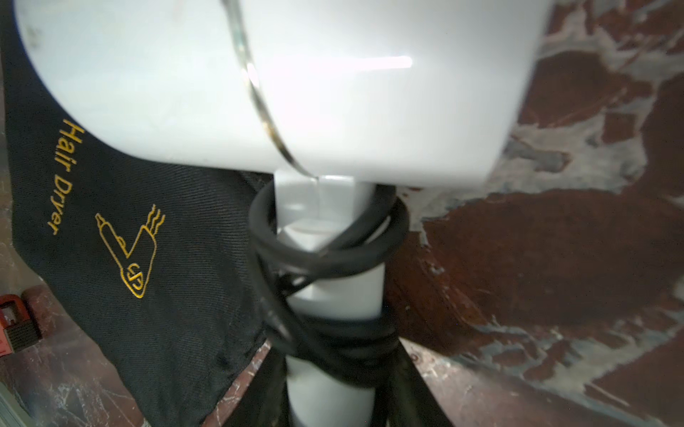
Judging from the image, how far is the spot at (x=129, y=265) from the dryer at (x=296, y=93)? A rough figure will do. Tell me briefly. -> approx 19 cm
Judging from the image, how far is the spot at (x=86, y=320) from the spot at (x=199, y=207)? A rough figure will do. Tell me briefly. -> approx 16 cm
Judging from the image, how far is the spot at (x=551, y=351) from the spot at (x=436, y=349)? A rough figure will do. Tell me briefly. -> approx 4 cm
